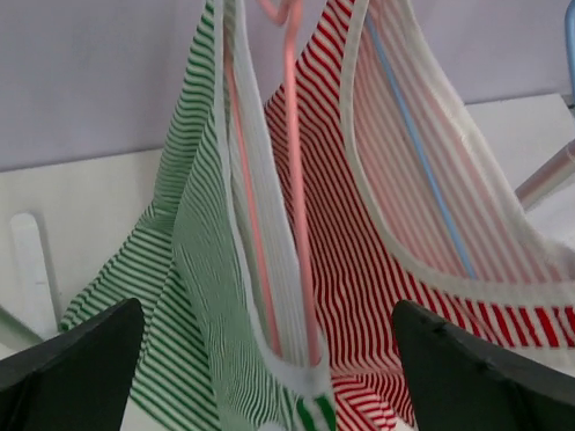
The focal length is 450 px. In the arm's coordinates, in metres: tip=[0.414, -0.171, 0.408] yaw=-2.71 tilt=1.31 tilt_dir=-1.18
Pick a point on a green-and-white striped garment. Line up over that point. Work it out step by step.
Green-and-white striped garment: at (287, 422)
Spot straight below the gripper: (224, 419)
Offset right in the image ≈ 0.017 m
Offset up in the image ≈ -0.029 m
Image right, in the arm's axes = (cos(yaw), sin(yaw)) = (cos(-2.71), sin(-2.71)) = (-0.908, -0.418)
Image up, in the arm's axes = (-sin(yaw), cos(yaw)) = (0.418, -0.908)
Move = offset right × image right + offset up × image up = 0.017 × (-0.908, -0.418) + (-0.029) × (0.418, -0.908) = (-0.028, 0.019) m
New position = tip + move = (0.414, -0.171) + (-0.028, 0.019) = (0.386, -0.152) m
Length of the move = √((-0.028)² + 0.019²) = 0.034 m
Lined up before moving (within 0.02 m)? 0.034 ≥ 0.02, so no
